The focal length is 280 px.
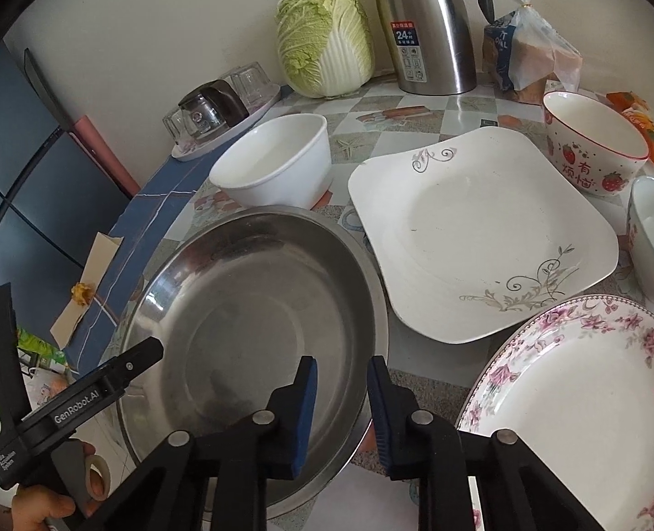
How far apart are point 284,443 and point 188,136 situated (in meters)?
0.645

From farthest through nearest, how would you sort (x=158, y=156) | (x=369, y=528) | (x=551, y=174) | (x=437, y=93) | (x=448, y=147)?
(x=158, y=156), (x=437, y=93), (x=448, y=147), (x=551, y=174), (x=369, y=528)

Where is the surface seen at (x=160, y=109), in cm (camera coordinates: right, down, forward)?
(-56.6, -54.6, 72.8)

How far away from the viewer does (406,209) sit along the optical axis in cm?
20.8

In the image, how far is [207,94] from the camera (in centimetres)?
40.6

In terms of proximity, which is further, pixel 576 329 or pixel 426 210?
pixel 426 210

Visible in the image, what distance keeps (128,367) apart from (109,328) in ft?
0.701

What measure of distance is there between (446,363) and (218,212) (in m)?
0.287

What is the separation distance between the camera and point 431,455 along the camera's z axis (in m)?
0.055

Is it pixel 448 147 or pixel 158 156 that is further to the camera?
pixel 158 156

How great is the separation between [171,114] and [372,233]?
0.566 meters

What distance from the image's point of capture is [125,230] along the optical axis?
1.410 ft

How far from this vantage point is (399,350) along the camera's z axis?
15.8 centimetres

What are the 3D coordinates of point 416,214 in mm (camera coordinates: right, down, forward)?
(68, -40, 204)

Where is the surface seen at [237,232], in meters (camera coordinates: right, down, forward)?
(-0.079, -0.030, 0.238)

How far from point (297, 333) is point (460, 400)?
114mm

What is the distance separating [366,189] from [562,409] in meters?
0.200

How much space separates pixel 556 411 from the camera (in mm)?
97

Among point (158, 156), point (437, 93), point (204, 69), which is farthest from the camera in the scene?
point (158, 156)

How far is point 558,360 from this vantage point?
11.0 centimetres

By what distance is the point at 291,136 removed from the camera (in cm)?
27.9

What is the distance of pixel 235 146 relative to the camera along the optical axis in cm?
26.6

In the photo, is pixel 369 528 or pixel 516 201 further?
pixel 516 201
